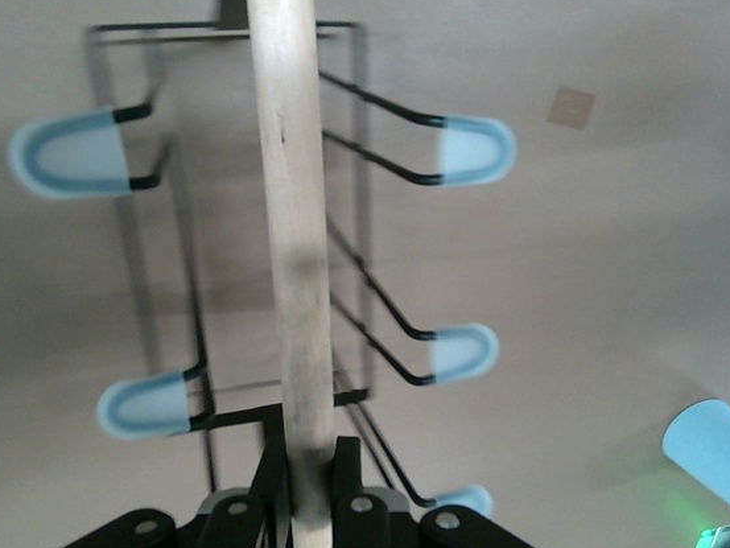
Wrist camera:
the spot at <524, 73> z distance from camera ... 33.2 centimeters.
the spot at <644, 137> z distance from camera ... 37.2 centimeters.
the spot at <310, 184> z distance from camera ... 11.5 centimeters.
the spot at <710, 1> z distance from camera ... 34.3 centimeters.
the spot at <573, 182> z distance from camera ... 37.3 centimeters.
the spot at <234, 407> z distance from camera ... 38.0 centimeters.
